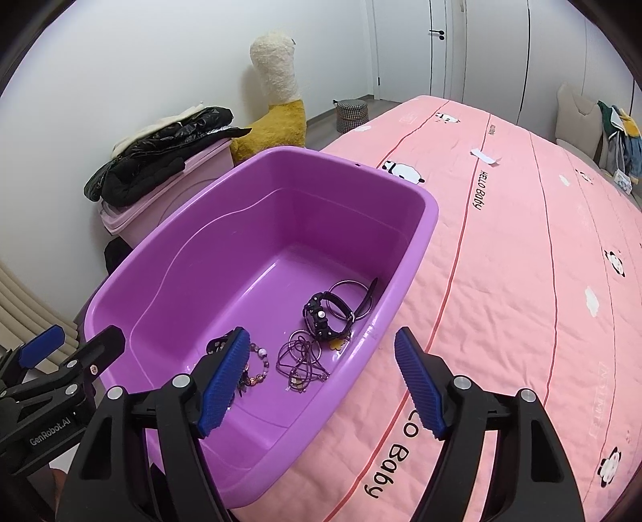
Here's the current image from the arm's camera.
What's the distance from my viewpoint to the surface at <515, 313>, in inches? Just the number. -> 12.8
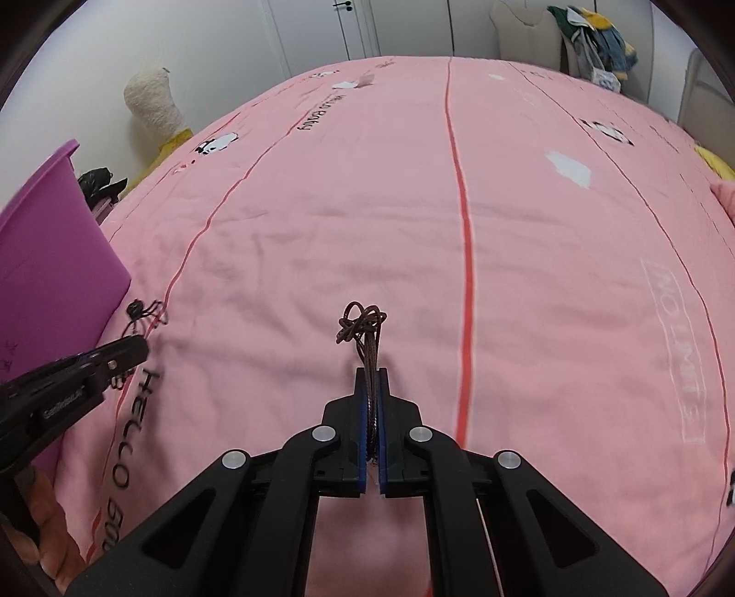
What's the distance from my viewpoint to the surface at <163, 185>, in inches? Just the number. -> 14.0
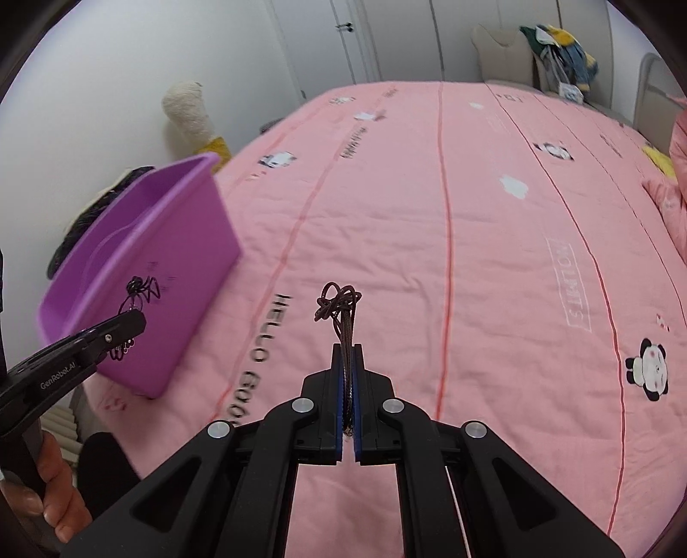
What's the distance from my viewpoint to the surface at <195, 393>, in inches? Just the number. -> 11.3
